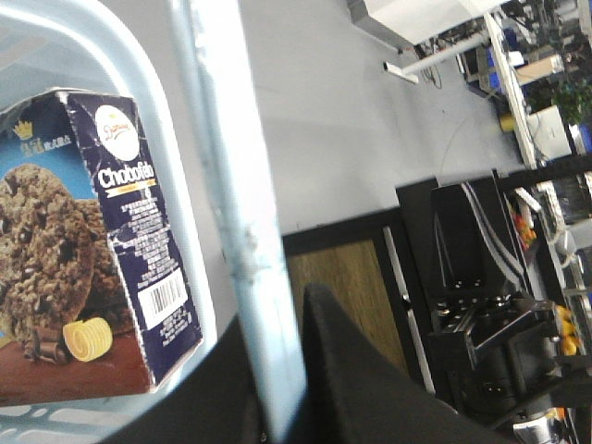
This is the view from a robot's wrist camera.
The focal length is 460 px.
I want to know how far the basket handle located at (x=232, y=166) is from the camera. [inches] 2.8 inches
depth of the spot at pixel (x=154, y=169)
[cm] 19.5 centimetres
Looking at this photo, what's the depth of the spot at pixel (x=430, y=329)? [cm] 32.0 centimetres
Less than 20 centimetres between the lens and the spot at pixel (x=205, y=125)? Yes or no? yes
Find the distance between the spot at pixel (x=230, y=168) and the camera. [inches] 2.8 inches
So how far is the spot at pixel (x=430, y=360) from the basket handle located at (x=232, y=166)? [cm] 27.3 centimetres
